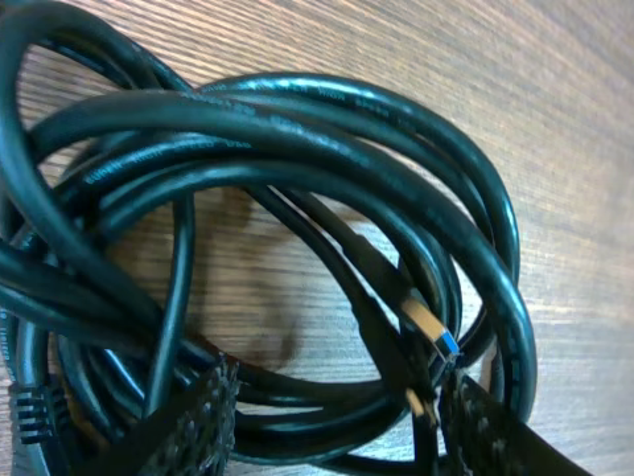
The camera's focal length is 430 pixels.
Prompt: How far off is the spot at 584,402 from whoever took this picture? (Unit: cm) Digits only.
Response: 25.7

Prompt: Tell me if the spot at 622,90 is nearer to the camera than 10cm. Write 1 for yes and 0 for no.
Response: 0

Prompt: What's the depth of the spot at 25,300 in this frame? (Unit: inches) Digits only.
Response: 3.4

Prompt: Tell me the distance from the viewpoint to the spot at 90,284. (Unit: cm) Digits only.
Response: 9.2

